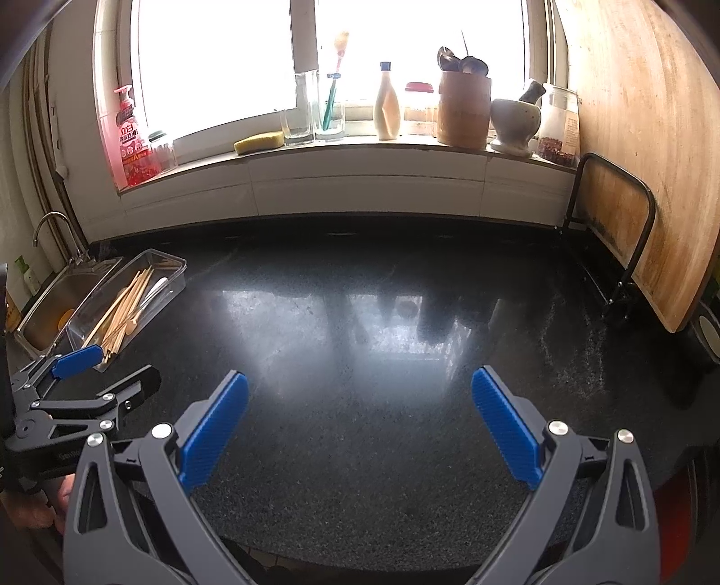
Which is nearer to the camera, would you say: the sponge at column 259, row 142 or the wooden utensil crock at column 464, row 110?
The nearer one is the wooden utensil crock.
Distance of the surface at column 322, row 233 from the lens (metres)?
0.533 metres from the camera.
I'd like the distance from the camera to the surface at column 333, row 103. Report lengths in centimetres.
Maybe 41.6 centimetres.
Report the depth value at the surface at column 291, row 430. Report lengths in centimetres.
The camera is 24.8 centimetres from the surface at column 291, row 430.
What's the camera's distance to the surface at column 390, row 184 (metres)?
Looks like 0.474 metres.
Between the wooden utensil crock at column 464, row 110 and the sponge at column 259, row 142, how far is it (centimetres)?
About 37.6 centimetres.
